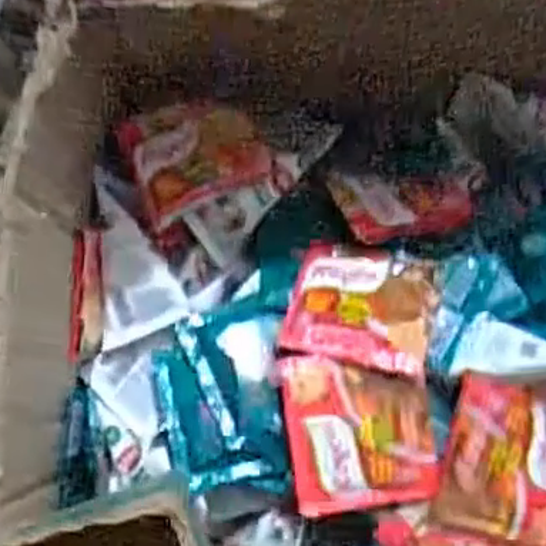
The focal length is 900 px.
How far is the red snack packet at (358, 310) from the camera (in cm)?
49.5
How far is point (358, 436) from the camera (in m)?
0.467
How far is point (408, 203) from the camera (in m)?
0.516
